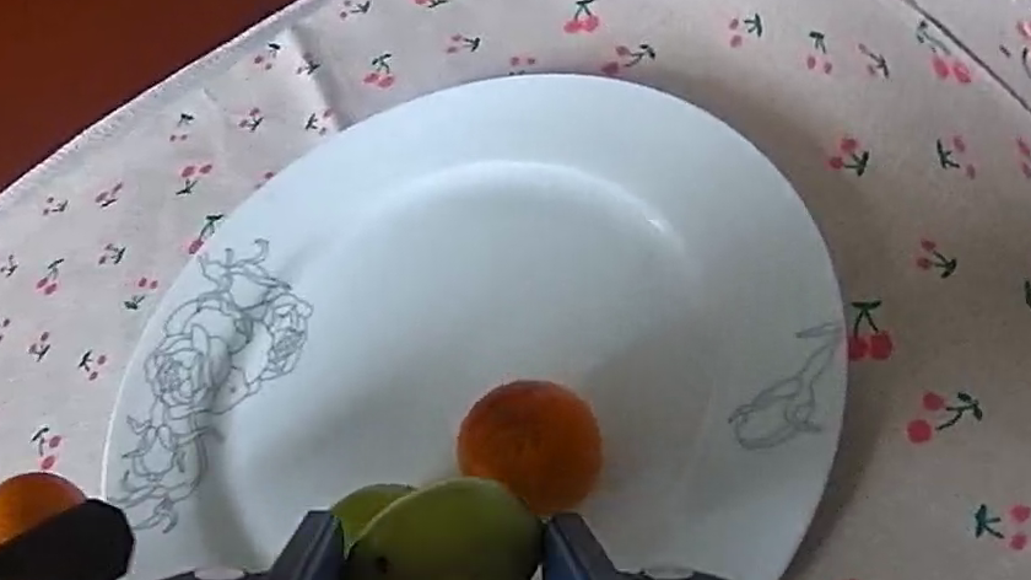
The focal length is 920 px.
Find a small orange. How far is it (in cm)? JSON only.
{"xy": [528, 438], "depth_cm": 18.9}
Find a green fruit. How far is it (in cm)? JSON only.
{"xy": [447, 554], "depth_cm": 13.6}
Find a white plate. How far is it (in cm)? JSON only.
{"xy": [597, 239], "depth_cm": 24.2}
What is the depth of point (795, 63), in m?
0.244
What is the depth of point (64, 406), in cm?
30.1
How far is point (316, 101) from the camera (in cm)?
33.1
